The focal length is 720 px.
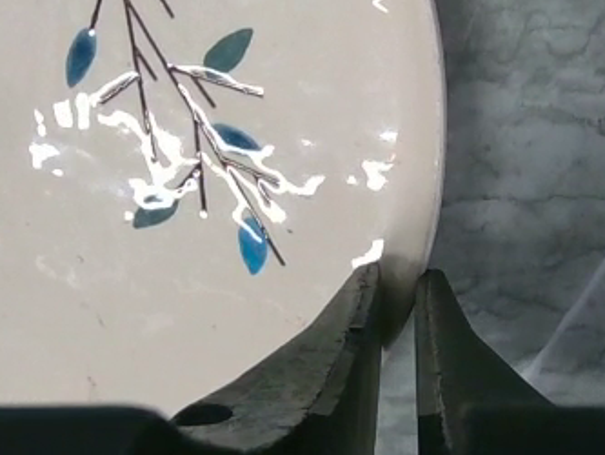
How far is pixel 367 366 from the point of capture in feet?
0.332

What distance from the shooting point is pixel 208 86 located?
0.485 ft

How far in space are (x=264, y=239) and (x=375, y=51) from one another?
48mm

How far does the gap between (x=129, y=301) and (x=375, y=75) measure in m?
0.080

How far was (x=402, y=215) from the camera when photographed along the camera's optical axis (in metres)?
0.146

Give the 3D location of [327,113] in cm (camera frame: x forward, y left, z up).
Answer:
(14.3, -0.5, 2.3)

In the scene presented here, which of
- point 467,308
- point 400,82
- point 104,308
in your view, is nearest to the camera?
point 400,82

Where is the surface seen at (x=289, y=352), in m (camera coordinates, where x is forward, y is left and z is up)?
(0.100, 0.001, -0.017)

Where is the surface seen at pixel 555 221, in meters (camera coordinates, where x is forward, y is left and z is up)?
(0.142, -0.052, 0.001)

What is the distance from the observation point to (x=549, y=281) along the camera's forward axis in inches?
5.80

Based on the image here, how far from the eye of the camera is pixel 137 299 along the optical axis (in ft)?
0.572

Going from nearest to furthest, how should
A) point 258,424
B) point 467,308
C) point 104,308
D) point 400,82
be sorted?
1. point 258,424
2. point 400,82
3. point 467,308
4. point 104,308

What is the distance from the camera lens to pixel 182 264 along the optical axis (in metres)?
0.166

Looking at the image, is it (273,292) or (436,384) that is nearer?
(436,384)

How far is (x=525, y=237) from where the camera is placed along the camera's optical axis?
0.145 m

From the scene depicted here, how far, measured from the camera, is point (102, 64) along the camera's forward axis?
154 mm

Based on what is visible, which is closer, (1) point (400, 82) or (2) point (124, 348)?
(1) point (400, 82)

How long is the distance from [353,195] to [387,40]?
33 millimetres

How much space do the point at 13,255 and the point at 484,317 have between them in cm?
11.2

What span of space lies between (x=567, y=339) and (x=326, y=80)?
0.076 metres

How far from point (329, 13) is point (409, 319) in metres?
0.061

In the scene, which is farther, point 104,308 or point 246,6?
point 104,308

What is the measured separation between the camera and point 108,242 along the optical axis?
171 millimetres
